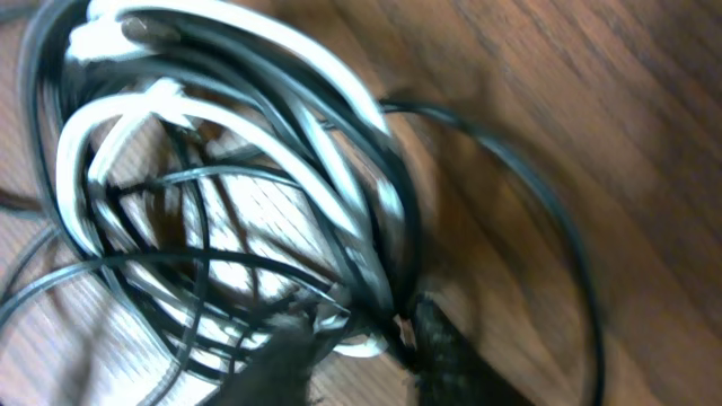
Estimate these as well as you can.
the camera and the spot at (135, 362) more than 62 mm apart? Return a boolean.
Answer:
True
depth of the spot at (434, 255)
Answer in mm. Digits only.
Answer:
125
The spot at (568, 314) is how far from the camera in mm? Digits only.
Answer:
121
